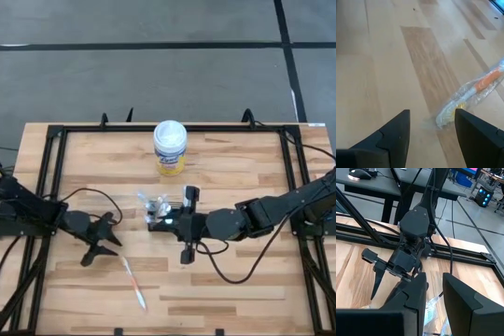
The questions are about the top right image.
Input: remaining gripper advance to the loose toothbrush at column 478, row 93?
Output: about 7.0 cm
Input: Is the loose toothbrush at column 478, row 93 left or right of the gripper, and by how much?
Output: 5.5 cm right
